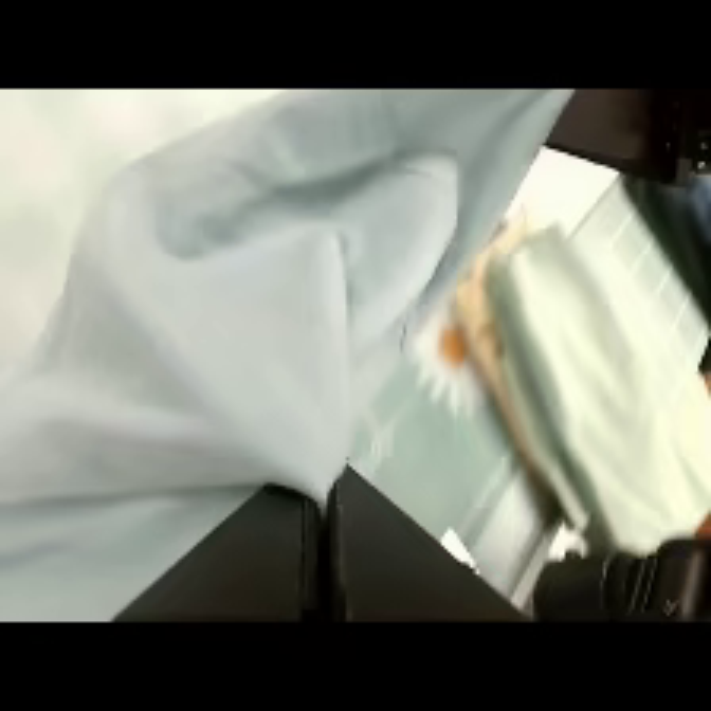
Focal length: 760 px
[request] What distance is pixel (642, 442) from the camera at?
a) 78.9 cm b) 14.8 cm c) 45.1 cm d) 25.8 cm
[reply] a
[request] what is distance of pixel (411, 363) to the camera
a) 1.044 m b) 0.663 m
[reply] b
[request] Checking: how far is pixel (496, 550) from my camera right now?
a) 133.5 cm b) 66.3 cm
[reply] b
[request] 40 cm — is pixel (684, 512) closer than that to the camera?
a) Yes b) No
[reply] b
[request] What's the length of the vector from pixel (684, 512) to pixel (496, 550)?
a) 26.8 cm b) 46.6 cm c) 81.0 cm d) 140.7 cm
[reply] a
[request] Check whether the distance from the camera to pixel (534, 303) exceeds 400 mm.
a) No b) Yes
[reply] b
